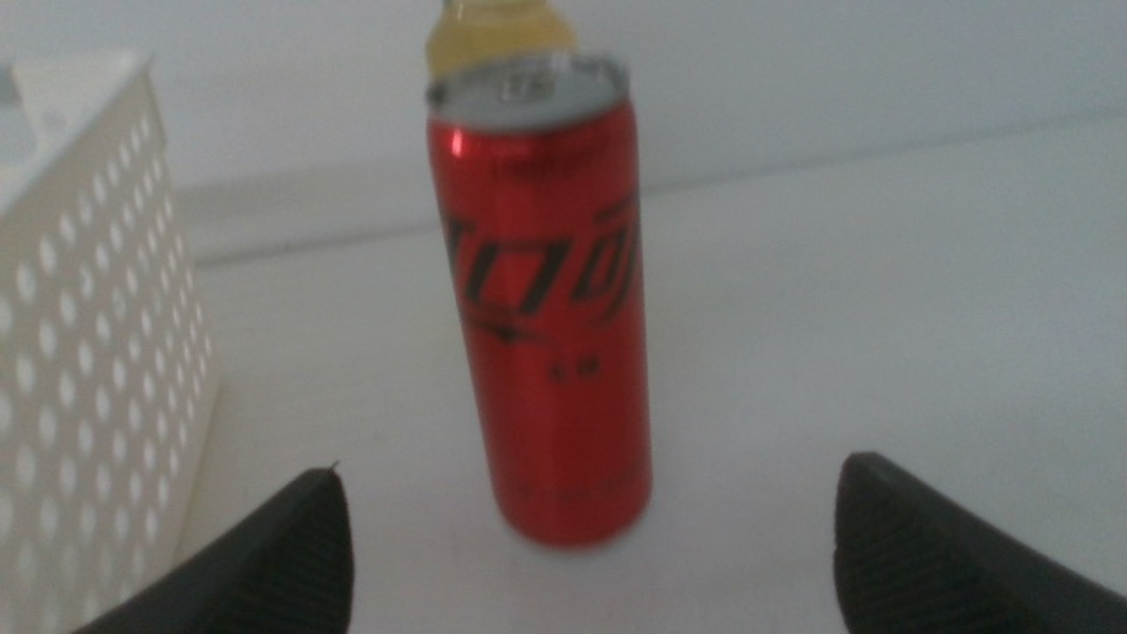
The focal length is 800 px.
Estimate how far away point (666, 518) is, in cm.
27.6
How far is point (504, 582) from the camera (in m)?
0.260
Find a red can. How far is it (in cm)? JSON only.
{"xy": [534, 134], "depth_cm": 18.6}
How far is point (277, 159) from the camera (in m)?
0.458
